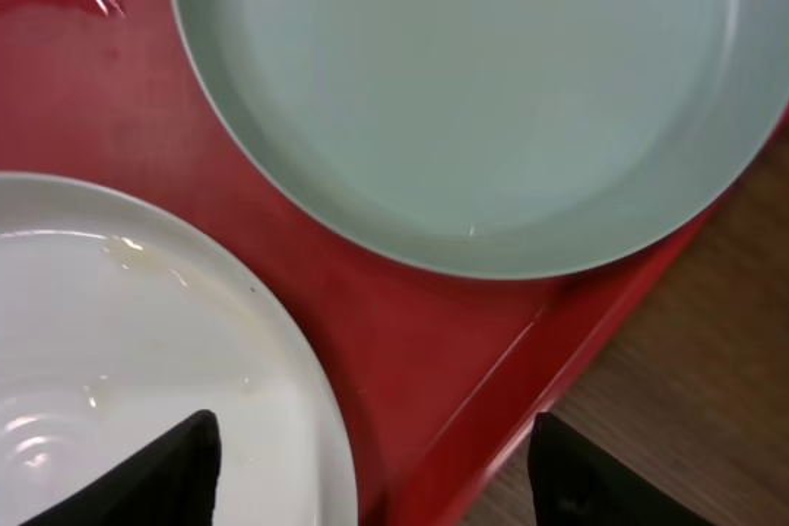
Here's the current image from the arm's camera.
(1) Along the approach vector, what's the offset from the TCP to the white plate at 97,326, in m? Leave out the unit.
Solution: 0.049
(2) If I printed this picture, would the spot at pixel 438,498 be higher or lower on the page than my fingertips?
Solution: Lower.
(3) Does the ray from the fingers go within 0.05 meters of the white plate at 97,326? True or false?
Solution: False.
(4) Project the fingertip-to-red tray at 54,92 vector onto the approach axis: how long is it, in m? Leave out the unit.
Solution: 0.081
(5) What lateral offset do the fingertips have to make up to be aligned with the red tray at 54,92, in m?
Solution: left 0.099
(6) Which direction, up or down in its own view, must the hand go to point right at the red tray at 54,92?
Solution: up
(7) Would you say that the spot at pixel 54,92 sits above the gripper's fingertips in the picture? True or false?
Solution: True.
